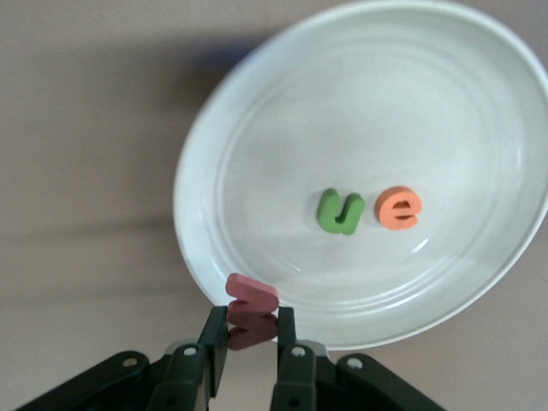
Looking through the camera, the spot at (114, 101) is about 16.0cm away.
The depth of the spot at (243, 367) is 25.7cm.
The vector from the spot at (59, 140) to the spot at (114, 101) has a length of 3.6cm.
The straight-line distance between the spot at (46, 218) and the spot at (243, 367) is 17.4cm.
